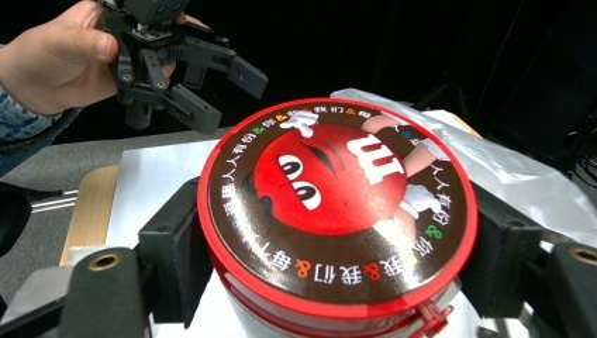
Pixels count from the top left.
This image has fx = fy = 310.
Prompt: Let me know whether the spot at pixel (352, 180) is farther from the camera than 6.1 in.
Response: no

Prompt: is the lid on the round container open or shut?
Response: shut

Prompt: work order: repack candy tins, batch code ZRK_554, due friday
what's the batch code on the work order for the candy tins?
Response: the batch code is ZRK_554.

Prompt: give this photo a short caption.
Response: gripper around a red-rimmed m&m's container

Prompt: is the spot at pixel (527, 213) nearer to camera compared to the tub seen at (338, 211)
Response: no

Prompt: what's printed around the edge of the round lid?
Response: a ring of chinese characters and coloured & signs

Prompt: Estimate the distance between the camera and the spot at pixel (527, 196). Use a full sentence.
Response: From the look of it, the spot at pixel (527, 196) is 14.9 in from the camera.

